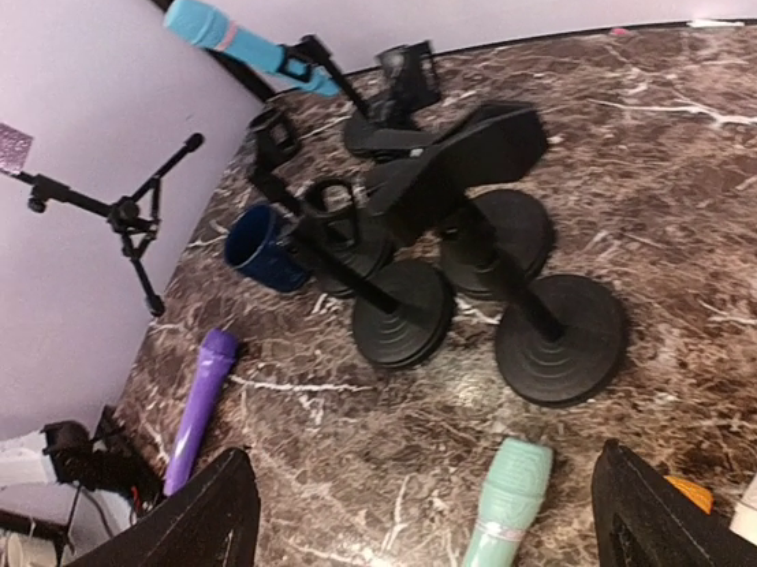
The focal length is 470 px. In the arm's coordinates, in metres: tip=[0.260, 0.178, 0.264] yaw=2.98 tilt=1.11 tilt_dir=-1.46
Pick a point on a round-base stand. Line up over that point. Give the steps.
Round-base stand: at (560, 375)
Spot straight below the gripper: (603, 493)
Error right in the picture ≈ -0.019 m
Error up in the picture ≈ 0.092 m
Picture right, in the arm's axes = (cos(yaw), sin(yaw)) = (cos(2.98), sin(2.98)) = (-0.987, 0.161)
Picture up, in the arm's axes = (-sin(yaw), cos(yaw)) = (-0.161, -0.987)
Move = error right × picture right + error up × picture up = -0.019 × (-0.987, 0.161) + 0.092 × (-0.161, -0.987) = (0.004, -0.094) m
Goal = tip + move = (0.260, 0.178) + (0.004, -0.094) = (0.264, 0.084) m
Length of the move = √(0.004² + (-0.094)²) = 0.094 m
Already lined up (within 0.02 m)? 0.094 ≥ 0.02, so no
